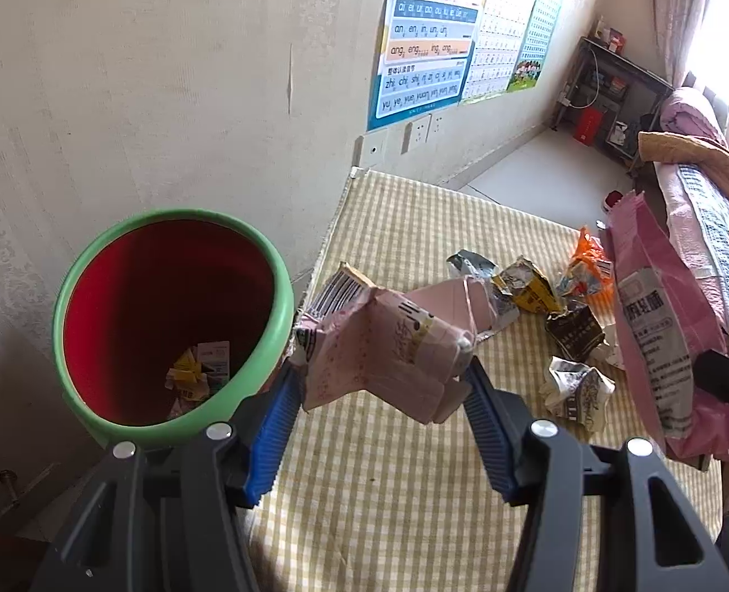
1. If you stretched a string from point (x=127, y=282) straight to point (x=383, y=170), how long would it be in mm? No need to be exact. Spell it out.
Six hundred twenty-one millimetres
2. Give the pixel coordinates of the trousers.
Can't see any trousers
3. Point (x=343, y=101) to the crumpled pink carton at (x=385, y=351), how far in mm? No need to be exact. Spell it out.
Five hundred fifty-four millimetres
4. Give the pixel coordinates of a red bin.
(x=174, y=323)
